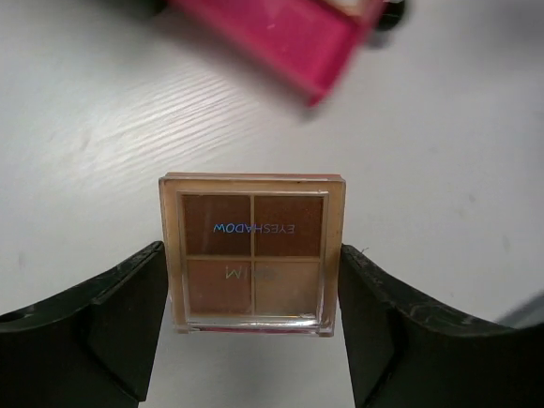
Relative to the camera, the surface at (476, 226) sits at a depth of 30.1 cm.
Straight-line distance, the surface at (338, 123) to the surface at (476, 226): 14.6 cm.
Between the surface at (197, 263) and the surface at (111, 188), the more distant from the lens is the surface at (111, 188).
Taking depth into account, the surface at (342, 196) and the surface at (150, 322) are 7.7 cm apart.
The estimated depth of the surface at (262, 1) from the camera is 24.5 cm.
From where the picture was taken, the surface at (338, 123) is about 26.9 cm away.
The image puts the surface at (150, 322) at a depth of 11.7 cm.
